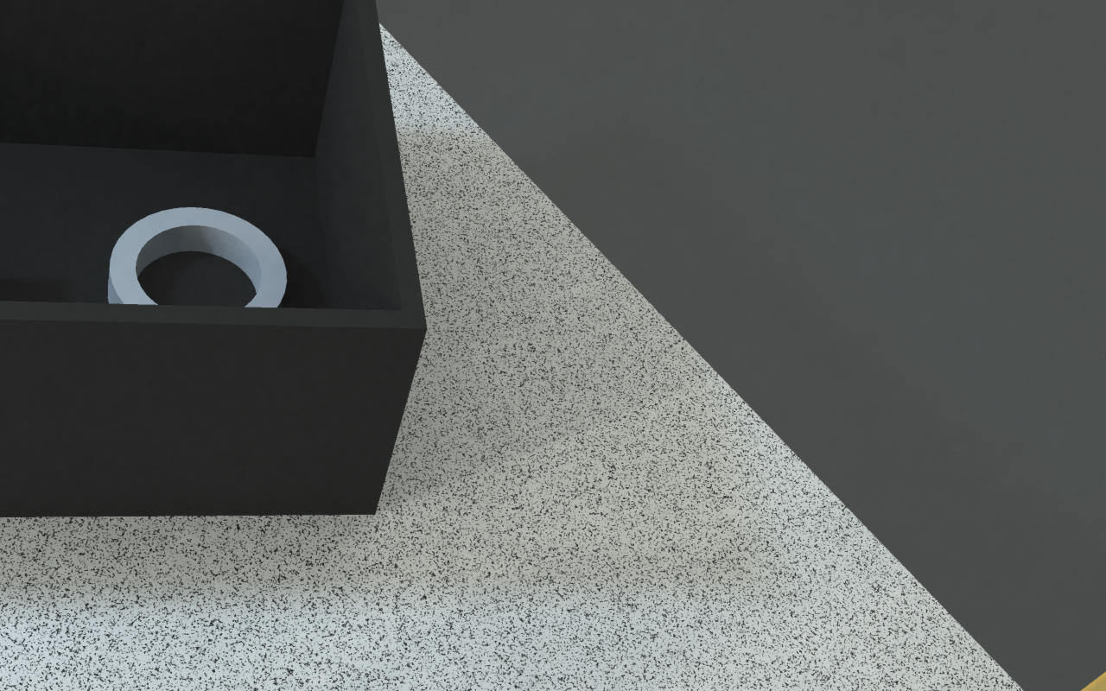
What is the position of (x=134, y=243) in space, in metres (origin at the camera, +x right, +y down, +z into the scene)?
(-0.256, -0.063, 1.123)

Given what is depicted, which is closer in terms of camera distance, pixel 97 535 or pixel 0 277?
pixel 97 535

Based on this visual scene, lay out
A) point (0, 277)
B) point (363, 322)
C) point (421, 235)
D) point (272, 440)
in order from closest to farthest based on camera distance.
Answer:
1. point (363, 322)
2. point (272, 440)
3. point (0, 277)
4. point (421, 235)

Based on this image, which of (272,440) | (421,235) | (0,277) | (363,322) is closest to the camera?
(363,322)

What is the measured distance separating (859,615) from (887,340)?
1.17 metres

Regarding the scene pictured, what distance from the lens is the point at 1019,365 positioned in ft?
7.43

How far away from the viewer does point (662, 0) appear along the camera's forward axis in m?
2.57

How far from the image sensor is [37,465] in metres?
0.98

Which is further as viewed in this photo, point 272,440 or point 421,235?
point 421,235

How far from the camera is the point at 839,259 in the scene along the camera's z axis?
2.31 meters

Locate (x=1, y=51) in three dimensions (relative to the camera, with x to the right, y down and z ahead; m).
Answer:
(-0.338, -0.180, 1.124)

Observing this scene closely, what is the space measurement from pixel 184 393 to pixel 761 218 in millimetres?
1460

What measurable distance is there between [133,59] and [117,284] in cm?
15.0

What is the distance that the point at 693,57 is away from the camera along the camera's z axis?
2.50 meters

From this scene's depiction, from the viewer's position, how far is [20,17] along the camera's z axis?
1.11 m

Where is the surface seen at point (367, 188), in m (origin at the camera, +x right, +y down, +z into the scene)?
(-0.106, -0.090, 1.048)

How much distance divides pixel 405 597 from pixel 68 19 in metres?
0.41

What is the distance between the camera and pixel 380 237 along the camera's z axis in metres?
1.01

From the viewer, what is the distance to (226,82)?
1.17 meters

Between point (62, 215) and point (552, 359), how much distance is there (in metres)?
0.32

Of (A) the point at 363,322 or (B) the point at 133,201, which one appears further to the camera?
(B) the point at 133,201

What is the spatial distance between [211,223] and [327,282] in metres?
0.08

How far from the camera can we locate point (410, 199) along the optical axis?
123.9cm
